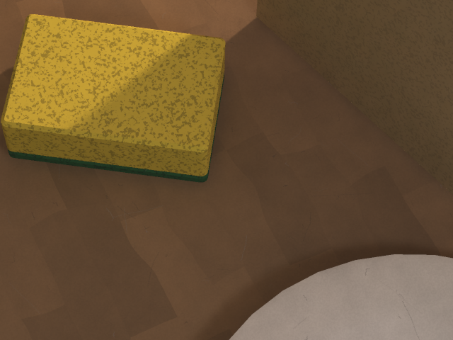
If I'm looking through this camera, how far away is point (379,279) (cm)? About 67.0 centimetres.
If I'm looking through this camera, how far away is point (93,76) (cm)? About 69.9 centimetres.
If I'm looking through this camera, how far away is the sponge located at (115,98) (cm)? About 69.3 centimetres.
If I'm looking through this camera, how far away is point (141,54) (cm)? About 70.5 centimetres.
If I'm looking through this camera, how far away is point (312,312) (cm)? About 66.3 centimetres.
If I'm looking through this camera, how far away is point (354,104) (cm)? About 73.3 centimetres.
